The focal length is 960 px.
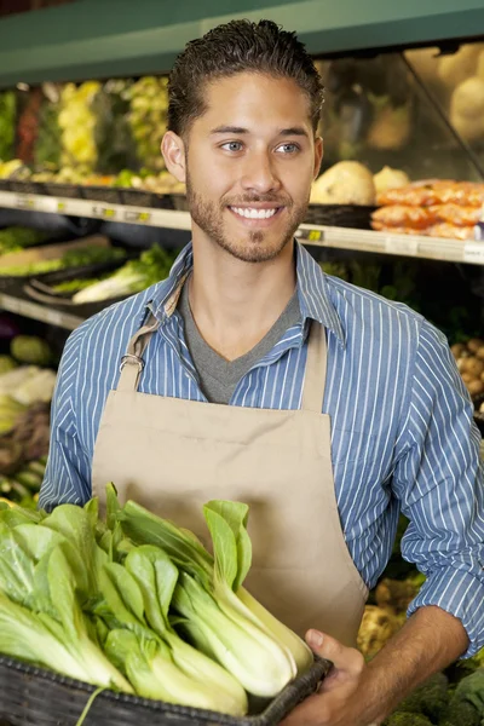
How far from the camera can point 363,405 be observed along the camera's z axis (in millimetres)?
1879

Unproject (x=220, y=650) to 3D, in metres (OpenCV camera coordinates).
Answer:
(-0.03, 0.42, 1.42)

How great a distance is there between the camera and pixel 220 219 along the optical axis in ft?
6.27

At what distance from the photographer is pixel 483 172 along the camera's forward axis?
3607 mm

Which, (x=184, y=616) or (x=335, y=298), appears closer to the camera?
(x=184, y=616)

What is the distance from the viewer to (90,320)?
2.21 metres

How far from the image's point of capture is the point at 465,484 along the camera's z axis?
1856 millimetres

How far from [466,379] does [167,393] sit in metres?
1.48

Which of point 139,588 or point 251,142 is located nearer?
point 139,588

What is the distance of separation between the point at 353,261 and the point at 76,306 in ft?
4.47

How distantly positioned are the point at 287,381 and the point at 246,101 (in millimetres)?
557

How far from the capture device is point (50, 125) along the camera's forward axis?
18.3 ft

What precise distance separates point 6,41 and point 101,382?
133 inches

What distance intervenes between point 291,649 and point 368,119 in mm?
2963

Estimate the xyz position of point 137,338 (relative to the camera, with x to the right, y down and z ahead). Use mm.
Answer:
(-222, -53, 2043)

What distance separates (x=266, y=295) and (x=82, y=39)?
8.89 feet

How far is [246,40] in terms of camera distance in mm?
1905

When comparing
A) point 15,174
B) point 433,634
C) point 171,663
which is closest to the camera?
point 171,663

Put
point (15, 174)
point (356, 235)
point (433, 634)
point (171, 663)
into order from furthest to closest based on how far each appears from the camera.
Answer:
1. point (15, 174)
2. point (356, 235)
3. point (433, 634)
4. point (171, 663)

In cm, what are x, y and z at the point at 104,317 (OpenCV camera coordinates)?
(-31, -10, 216)

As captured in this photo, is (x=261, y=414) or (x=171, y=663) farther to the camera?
(x=261, y=414)

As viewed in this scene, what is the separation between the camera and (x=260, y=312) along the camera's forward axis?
204 cm

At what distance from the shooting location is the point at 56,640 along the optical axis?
54.2 inches
